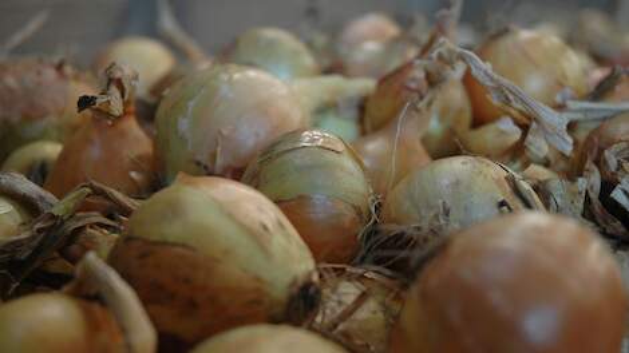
Can I get the width of the yellow onion at 214,258?

7.2 cm

From where this photo was taken, how far away is the yellow onion at 214,258?

44.3 cm

